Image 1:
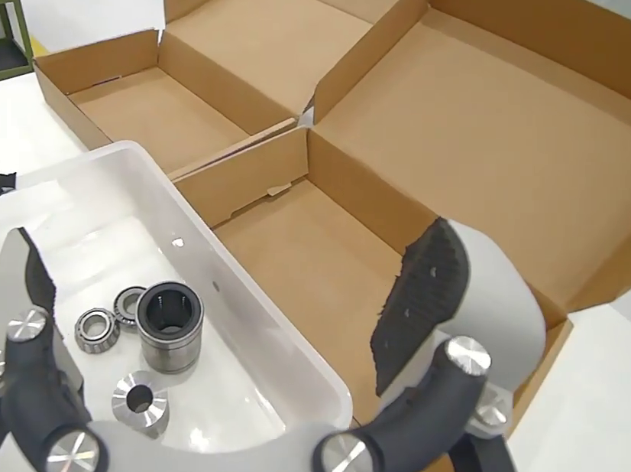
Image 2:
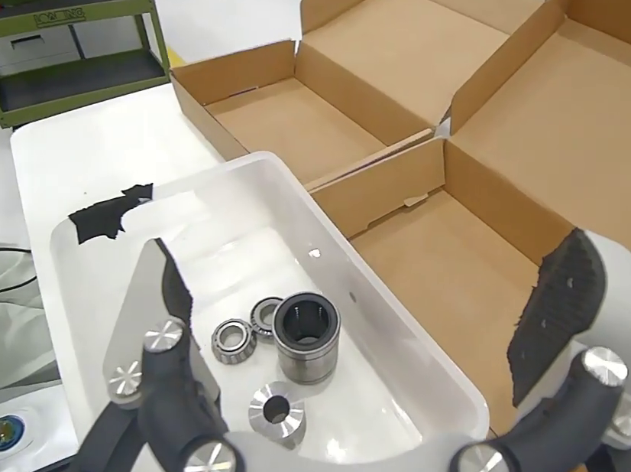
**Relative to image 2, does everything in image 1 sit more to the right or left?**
Left.

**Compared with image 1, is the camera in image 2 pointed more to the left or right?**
Left.

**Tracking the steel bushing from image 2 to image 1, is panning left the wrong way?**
No.

